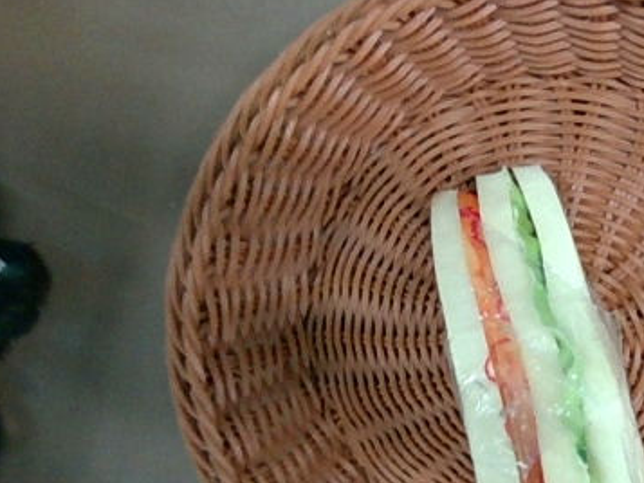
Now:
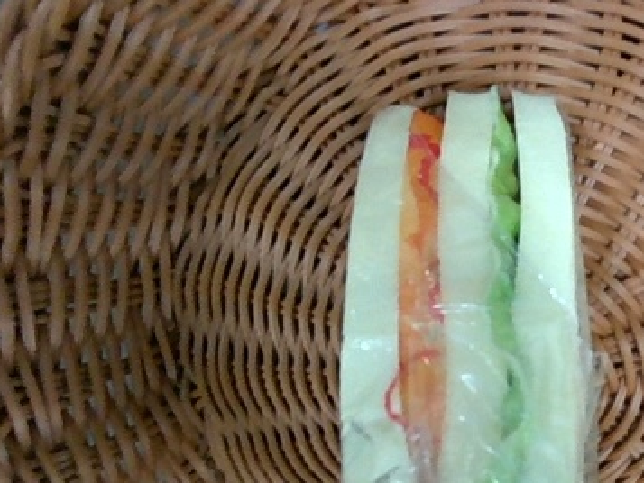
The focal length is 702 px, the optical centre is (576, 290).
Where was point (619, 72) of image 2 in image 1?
[576, 136]
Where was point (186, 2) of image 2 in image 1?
[295, 157]
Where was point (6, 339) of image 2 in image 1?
[223, 392]
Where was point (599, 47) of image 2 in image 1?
[560, 122]
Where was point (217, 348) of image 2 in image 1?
[346, 378]
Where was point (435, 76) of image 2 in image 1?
[456, 166]
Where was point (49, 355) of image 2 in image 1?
[247, 399]
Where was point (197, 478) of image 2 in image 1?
[348, 471]
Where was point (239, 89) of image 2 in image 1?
[329, 201]
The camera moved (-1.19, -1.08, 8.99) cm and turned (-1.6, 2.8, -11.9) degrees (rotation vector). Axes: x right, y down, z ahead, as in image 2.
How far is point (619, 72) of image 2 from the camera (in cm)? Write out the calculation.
In image 1: (576, 136)
Lens distortion: small
Corrected for the turn = (576, 136) rotated by (1.6, -2.8, 11.9) degrees = (576, 115)
Parallax in x = 576 - 619 = -43 px
Pixels from centre = 576 - 576 = 0 px
Depth = (focal length × move right - pixels from centre × move ahead) / parallax = (702 × (-1.19) - 0 × 8.99) / (-43) = (-835.38 - 0) / (-43) = -835.38 / (-43) = 19.4 cm
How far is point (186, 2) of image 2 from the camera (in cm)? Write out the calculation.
In image 1: (295, 157)
Lens distortion: small
Corrected for the turn = (295, 157) rotated by (1.6, -2.8, 11.9) degrees = (289, 73)
Parallax in x = 289 - 186 = 103 px
Pixels from centre = 289 - 576 = -287 px
Depth = (focal length × move right - pixels from centre × move ahead) / parallax = (702 × (-1.19) - (-287) × 8.99) / 103 = (-835.38 - (-2580.13)) / 103 = 1744.75 / 103 = 16.9 cm
